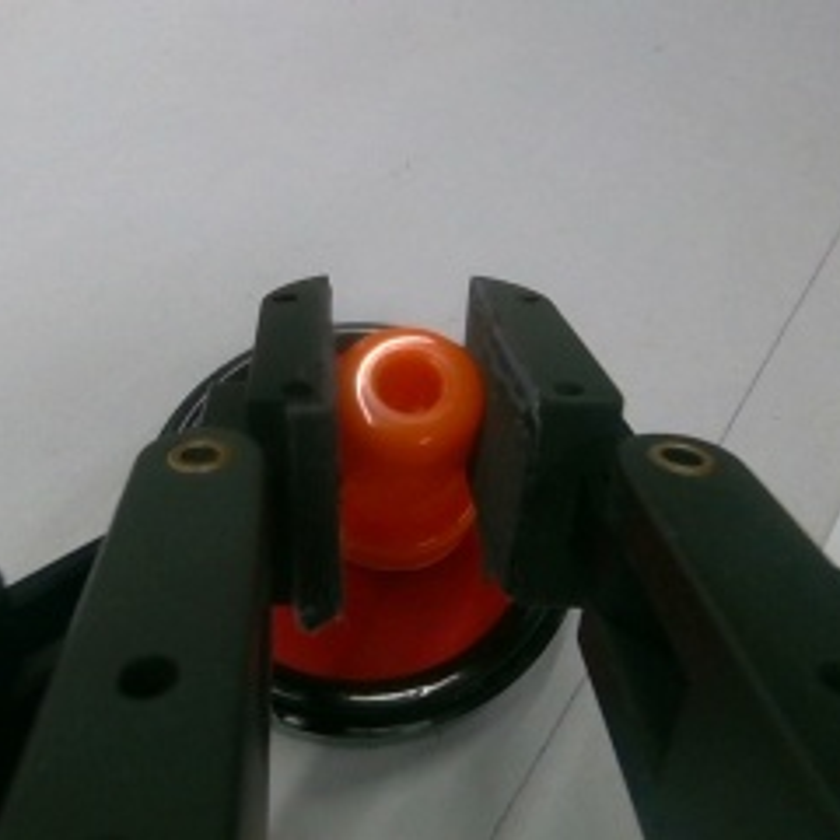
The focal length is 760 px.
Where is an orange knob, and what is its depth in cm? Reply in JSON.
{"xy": [411, 397], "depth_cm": 10.3}
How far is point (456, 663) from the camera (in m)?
0.103
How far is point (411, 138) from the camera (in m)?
0.179
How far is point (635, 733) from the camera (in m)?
0.072
